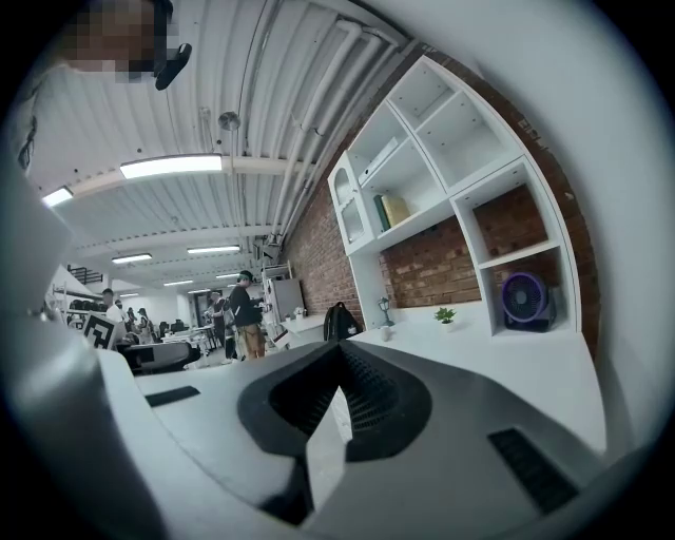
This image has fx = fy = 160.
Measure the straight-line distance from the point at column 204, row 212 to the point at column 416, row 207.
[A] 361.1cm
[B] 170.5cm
A

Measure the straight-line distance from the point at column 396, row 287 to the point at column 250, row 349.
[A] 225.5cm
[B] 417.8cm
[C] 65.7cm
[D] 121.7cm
A

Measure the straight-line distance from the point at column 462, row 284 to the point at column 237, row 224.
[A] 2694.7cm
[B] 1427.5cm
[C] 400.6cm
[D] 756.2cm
C

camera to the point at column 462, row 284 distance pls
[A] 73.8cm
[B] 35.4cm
A

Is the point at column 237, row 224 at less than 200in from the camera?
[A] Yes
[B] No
A

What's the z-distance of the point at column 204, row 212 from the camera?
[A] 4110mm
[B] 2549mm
B

